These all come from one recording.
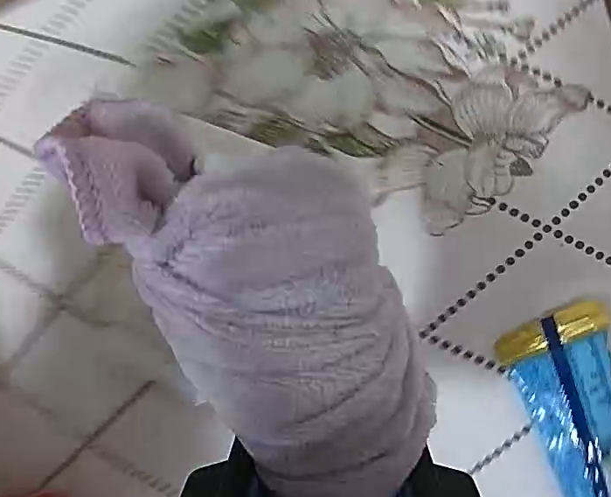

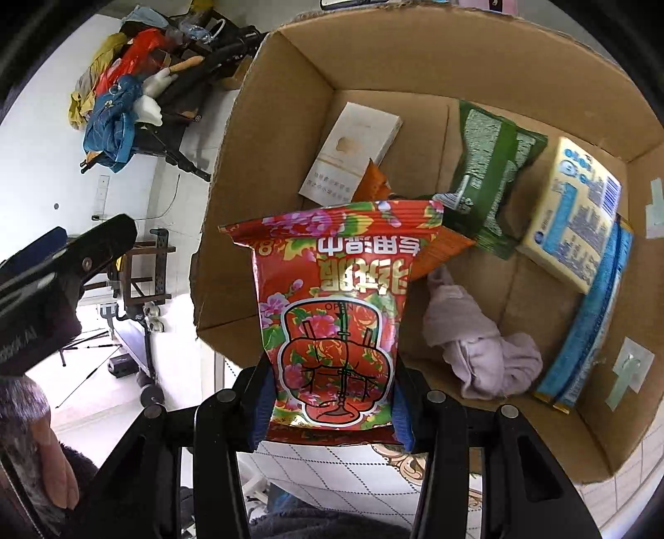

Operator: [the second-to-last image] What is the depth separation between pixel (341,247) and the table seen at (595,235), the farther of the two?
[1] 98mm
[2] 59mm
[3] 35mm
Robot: [1]
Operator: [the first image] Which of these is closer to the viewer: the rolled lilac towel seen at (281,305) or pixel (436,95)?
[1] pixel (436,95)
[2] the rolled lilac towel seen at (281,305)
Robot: [2]
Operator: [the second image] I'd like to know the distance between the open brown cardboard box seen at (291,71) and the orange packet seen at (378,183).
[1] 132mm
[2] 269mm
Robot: [1]
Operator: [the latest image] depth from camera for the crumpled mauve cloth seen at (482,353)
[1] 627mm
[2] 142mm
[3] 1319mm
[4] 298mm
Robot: [2]
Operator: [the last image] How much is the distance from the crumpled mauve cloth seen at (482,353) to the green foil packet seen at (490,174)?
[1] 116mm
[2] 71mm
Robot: [1]
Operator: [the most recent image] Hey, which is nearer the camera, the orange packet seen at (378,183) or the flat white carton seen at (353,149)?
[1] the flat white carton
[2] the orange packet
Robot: [2]
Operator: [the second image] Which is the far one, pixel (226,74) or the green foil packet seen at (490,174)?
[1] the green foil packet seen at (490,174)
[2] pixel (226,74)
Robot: [2]
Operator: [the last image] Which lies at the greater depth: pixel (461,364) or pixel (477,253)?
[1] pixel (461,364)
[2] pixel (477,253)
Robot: [2]
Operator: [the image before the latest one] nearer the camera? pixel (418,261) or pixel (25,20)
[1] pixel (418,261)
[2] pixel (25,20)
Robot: [1]
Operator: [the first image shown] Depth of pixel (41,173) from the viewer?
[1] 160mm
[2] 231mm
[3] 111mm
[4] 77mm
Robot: [2]
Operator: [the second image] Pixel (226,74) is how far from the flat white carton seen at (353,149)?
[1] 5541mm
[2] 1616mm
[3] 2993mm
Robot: [2]
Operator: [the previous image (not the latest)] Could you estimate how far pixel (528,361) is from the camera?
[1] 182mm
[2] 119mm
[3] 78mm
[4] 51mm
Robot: [1]
